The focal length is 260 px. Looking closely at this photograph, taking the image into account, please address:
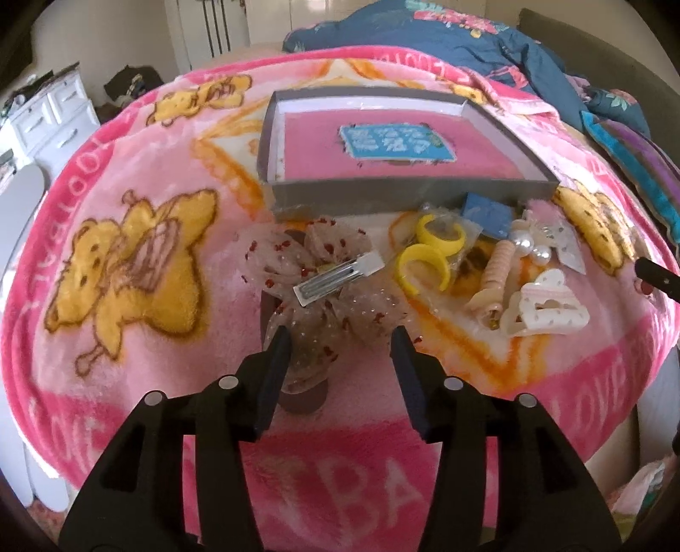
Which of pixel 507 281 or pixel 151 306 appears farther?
pixel 507 281

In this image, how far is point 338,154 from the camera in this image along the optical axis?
0.826 feet

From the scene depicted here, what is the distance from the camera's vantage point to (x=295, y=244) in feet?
0.458

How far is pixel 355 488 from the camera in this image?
0.315ft

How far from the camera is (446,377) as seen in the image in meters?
0.079

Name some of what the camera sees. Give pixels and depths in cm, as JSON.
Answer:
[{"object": "beige tulle bow clip", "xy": [301, 339], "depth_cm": 11.8}, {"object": "blue card", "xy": [487, 214], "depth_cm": 18.0}, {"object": "grey box", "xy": [407, 192], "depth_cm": 19.1}]

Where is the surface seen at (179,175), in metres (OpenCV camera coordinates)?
(-0.178, -0.106, 0.239)

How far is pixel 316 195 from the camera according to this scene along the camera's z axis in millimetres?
183

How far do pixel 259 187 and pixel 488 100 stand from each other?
1.649ft

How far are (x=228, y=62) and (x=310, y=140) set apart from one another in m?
0.917

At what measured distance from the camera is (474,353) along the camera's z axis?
0.138 meters

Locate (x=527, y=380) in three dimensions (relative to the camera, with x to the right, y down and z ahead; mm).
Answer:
(121, 71, 126)

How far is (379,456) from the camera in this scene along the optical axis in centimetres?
10.7

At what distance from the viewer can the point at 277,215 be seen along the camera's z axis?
0.633 feet

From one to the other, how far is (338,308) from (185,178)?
0.231 metres

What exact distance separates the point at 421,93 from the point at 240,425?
17.04 inches

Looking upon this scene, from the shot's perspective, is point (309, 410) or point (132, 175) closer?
point (309, 410)

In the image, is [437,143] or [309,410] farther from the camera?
[437,143]
